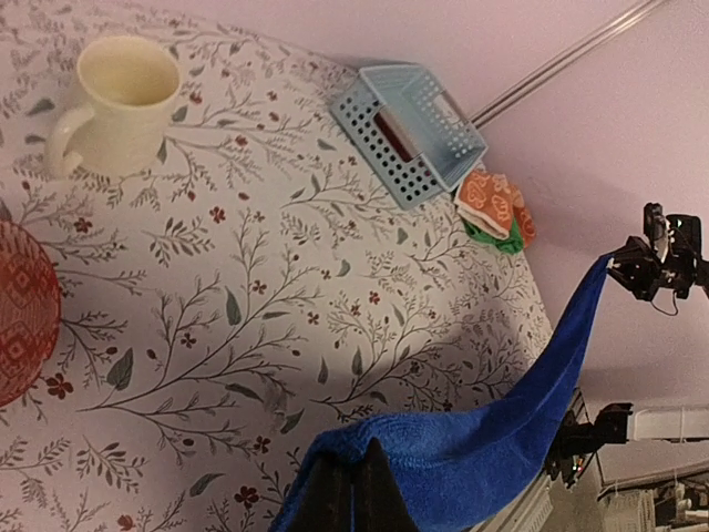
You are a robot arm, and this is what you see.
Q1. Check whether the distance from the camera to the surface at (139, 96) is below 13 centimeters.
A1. no

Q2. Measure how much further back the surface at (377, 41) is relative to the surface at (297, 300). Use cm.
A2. 23.5 centimeters

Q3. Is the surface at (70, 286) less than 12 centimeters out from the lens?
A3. no

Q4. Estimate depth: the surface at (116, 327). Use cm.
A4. 24.1 centimeters

